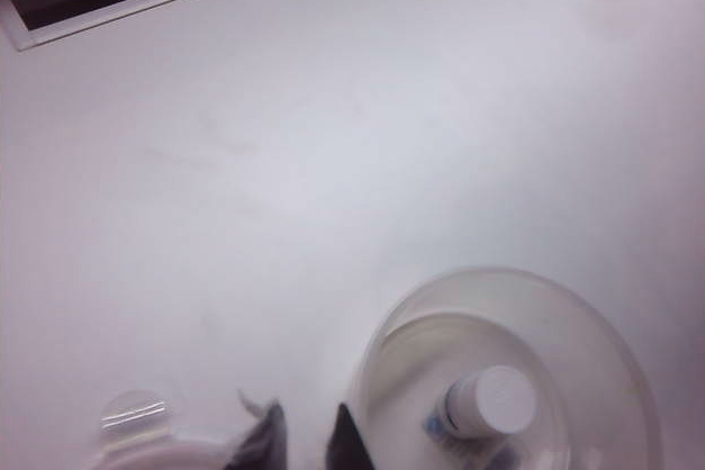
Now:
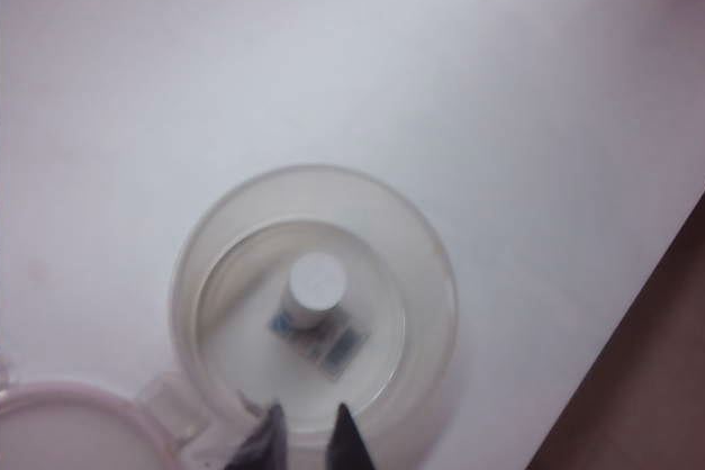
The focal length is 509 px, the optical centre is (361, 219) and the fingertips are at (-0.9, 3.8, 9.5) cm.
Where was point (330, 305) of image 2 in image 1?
[513, 429]
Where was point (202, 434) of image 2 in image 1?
out of view
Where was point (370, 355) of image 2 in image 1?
out of view
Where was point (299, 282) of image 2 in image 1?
[484, 395]
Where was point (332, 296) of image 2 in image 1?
[517, 420]
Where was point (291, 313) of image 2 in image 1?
[459, 422]
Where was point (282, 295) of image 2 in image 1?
[446, 397]
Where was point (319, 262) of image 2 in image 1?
[509, 379]
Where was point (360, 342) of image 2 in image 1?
[517, 465]
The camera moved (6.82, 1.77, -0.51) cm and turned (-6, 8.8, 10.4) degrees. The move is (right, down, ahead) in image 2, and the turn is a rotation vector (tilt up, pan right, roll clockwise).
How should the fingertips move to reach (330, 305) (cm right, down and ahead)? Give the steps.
Match in image 1: (513, 429)
Lens distortion: small
Without the rotation = (513, 429) rotated by (6, -8.8, -10.4) degrees = (456, 341)
Disparity in x = 456 - 330 = 126 px
Pixels from centre = 456 - 361 = 95 px
Depth = (focal length * move right - pixels from centre * move ahead) / disparity = (509 * 6.82 - 95 * (-0.51)) / 126 = (3471.38 - (-48.45)) / 126 = 3519.83 / 126 = 27.9 cm
Right of the camera = (x - centre x) * depth / focal length = (330 - 361) * 27.9 / 509 = -1.7 cm
Down from the camera = (y - centre y) * depth / focal length = (305 - 219) * 27.9 / 509 = 4.7 cm
Offset = (right, down, depth) - fingertips = (-1.7, 4.7, 27.9) - (-0.9, 3.8, 9.5) = (-0.8, 0.9, 18.4) cm
Between the fingers? no
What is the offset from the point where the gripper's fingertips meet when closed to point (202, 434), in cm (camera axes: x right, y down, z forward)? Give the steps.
Match in image 1: out of view, so can't triangulate
Depth by eye: about 30.1 cm
Right of the camera: about -9.3 cm
Down from the camera: about 12.6 cm
Offset = (right, down, depth) - fingertips = (-9.3, 12.6, 30.1) - (-0.9, 3.8, 9.5) = (-8.4, 8.8, 20.6) cm
Between the fingers? no
